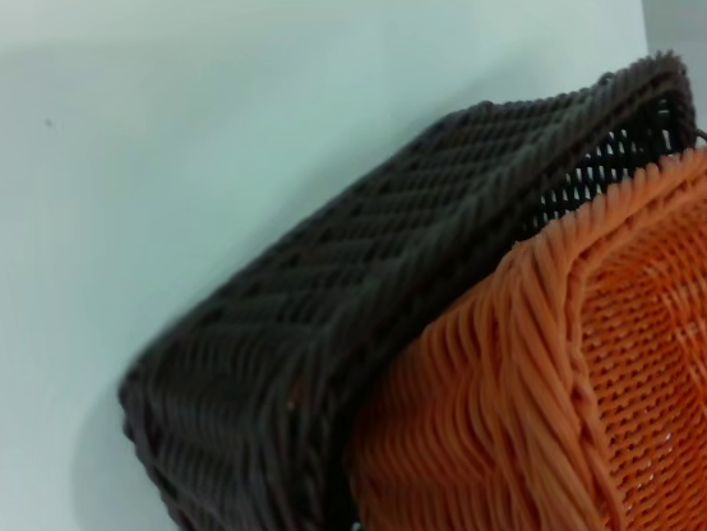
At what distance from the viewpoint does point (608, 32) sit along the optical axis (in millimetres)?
506

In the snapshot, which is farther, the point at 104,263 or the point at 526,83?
the point at 526,83

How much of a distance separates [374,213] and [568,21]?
0.25 metres

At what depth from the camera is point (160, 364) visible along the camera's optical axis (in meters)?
0.24

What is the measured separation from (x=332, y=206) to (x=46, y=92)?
0.399ft

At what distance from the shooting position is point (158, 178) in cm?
24.9

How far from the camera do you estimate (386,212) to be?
0.899ft

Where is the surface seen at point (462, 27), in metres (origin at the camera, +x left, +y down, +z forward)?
(-0.052, -0.115, 0.373)

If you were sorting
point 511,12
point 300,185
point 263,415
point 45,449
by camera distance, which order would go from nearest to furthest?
1. point 263,415
2. point 45,449
3. point 300,185
4. point 511,12

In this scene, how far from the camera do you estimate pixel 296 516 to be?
0.614 feet

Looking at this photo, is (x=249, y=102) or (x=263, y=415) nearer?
(x=263, y=415)

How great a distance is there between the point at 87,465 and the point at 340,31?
0.18 metres

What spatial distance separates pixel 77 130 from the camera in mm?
225

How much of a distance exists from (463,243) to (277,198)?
9.3 centimetres

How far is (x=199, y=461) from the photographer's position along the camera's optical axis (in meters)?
0.22

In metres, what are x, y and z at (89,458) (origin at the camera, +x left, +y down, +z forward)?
(0.082, 0.060, 0.243)

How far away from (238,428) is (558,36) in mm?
344

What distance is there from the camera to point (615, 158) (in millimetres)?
365

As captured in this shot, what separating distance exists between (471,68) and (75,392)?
0.807 ft

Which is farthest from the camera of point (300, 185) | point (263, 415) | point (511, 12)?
point (511, 12)

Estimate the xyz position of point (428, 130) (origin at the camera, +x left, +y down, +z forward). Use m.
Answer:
(-0.034, -0.062, 0.355)

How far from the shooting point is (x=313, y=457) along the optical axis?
18.5cm

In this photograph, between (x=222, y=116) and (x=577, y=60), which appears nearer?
(x=222, y=116)
